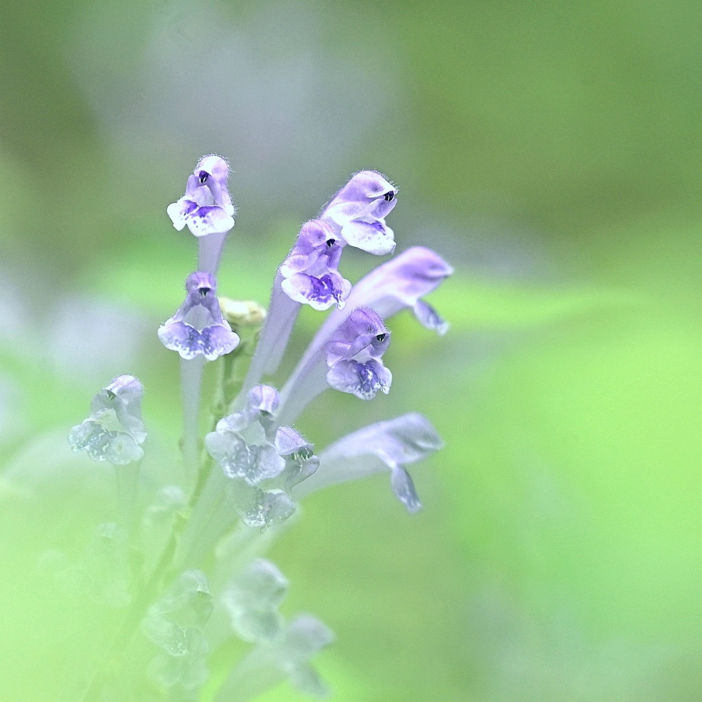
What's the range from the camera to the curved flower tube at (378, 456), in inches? It's about 4.4 inches away.
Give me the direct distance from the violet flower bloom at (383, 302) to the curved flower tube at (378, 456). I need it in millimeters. Around 16 millimeters.
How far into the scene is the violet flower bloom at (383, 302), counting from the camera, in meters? Estimated at 0.115 meters.
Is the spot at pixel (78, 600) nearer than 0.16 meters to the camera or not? yes
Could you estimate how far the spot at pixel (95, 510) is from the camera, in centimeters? It's about 12.4 centimeters away.
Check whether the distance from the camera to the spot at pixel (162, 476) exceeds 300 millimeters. no
